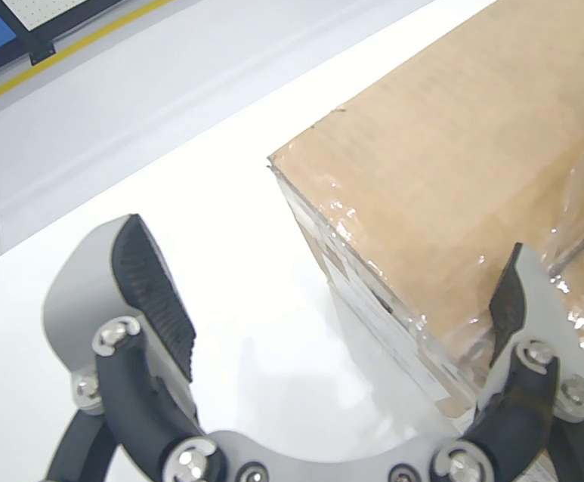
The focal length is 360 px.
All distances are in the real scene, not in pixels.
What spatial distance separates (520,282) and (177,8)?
7.298 feet

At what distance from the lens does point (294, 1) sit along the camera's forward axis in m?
1.637

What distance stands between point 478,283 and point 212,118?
1396mm

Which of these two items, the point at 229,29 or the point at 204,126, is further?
the point at 229,29

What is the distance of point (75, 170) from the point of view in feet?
4.727

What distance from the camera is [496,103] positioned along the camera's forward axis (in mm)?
151

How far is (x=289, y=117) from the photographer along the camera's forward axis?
0.408 m

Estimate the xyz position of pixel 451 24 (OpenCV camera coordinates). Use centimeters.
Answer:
(18.8, -25.8, 39.8)

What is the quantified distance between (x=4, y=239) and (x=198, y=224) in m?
1.377

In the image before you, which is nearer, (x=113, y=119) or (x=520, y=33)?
(x=520, y=33)

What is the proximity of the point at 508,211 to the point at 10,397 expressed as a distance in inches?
16.57

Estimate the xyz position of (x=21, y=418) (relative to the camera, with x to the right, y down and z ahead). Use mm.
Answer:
(-234, 153, 325)

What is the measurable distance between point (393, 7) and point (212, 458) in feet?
5.862

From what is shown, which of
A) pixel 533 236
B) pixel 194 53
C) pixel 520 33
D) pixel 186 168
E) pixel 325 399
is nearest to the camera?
pixel 533 236

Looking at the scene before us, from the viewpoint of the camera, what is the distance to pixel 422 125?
156mm

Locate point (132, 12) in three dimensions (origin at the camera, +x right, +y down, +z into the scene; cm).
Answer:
(-86.8, -123.6, 193.9)

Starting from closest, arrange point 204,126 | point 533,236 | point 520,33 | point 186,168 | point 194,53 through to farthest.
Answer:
point 533,236
point 520,33
point 186,168
point 204,126
point 194,53

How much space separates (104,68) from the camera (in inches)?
68.44

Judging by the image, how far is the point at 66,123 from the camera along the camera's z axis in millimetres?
1602

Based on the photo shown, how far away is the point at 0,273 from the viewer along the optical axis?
408 mm

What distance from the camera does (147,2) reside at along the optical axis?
1.948 metres

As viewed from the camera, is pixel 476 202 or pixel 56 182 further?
pixel 56 182

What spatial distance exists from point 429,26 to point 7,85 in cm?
226.3
